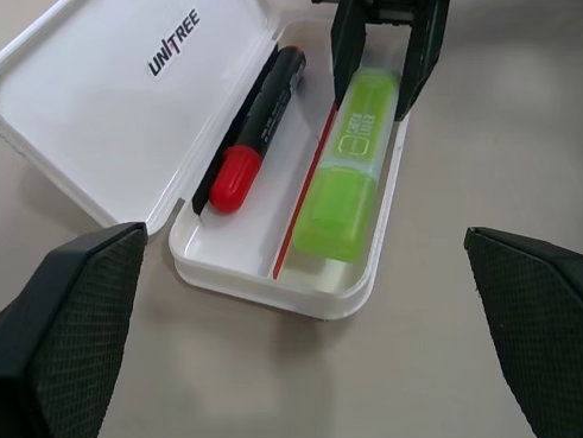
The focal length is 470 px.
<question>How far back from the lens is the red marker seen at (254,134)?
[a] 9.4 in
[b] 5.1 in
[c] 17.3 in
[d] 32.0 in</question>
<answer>a</answer>
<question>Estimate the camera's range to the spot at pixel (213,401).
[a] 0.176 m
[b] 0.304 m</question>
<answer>a</answer>
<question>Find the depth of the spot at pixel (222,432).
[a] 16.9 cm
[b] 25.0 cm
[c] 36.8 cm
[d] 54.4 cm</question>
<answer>a</answer>
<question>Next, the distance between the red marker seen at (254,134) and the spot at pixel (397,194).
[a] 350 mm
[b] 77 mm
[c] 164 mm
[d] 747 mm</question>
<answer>b</answer>
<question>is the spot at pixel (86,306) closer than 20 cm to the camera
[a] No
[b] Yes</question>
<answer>b</answer>
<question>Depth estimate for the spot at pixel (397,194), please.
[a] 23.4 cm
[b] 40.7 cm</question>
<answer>a</answer>
